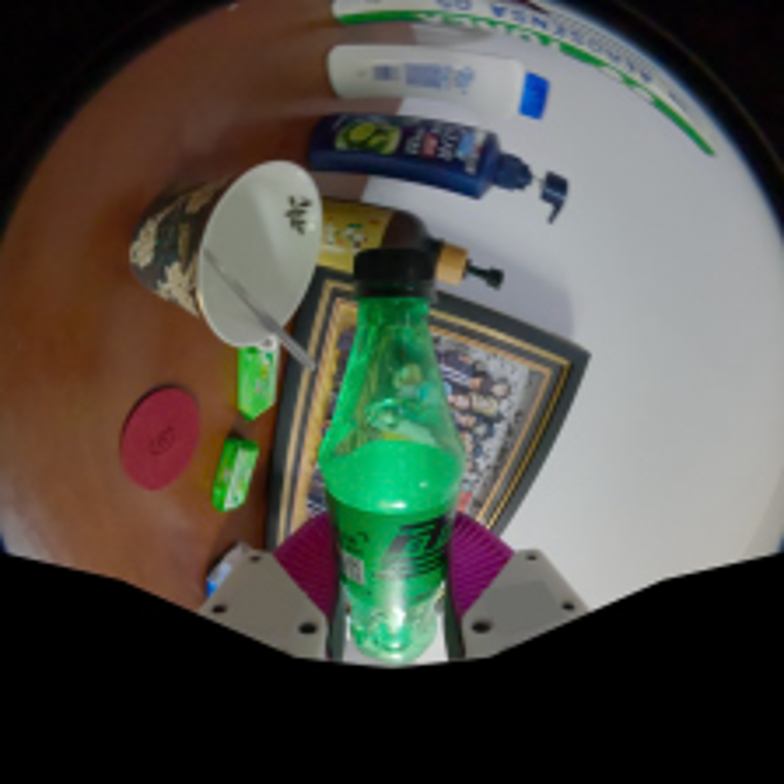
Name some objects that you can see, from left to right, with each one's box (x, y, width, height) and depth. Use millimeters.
- red round coaster: [119, 388, 81, 102]; 187 mm
- paper cup: [130, 161, 192, 185]; 149 mm
- metal spoon: [203, 248, 115, 123]; 152 mm
- green wrapped candy: [214, 438, 45, 73]; 290 mm
- green wrapped candy: [238, 343, 42, 77]; 275 mm
- framed group photo: [266, 266, 322, 284]; 364 mm
- dark blue pump bottle: [308, 112, 259, 108]; 195 mm

